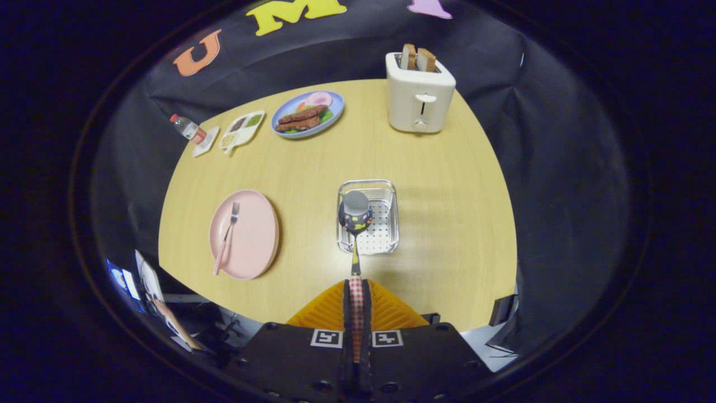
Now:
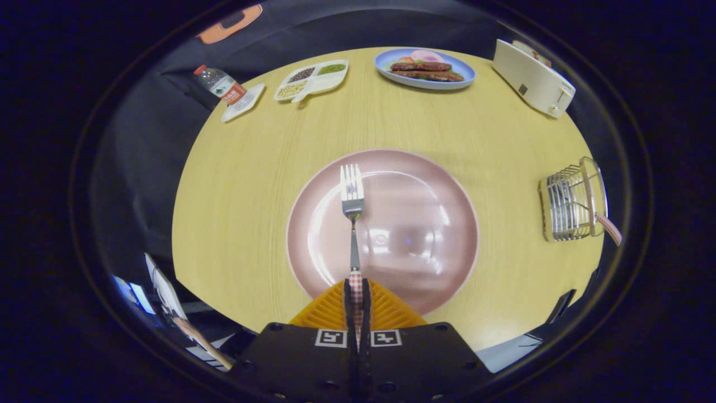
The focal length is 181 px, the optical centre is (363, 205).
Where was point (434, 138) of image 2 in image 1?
[282, 178]
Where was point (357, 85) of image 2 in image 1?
[260, 140]
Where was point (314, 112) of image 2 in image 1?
[237, 161]
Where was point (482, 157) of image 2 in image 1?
[307, 187]
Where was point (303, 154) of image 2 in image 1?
[226, 188]
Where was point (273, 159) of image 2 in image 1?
[214, 190]
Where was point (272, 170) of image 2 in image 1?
[213, 196]
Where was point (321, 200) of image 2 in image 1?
[226, 214]
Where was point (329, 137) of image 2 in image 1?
[237, 178]
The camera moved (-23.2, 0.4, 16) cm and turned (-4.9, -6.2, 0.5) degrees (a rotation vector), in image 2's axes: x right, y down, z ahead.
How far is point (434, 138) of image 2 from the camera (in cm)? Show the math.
In image 1: (282, 178)
Lens distortion: too large to triangulate
Depth ≈ 21.2 cm
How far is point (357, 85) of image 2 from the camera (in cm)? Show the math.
In image 1: (260, 140)
Lens distortion: too large to triangulate
Depth ≈ 26.5 cm
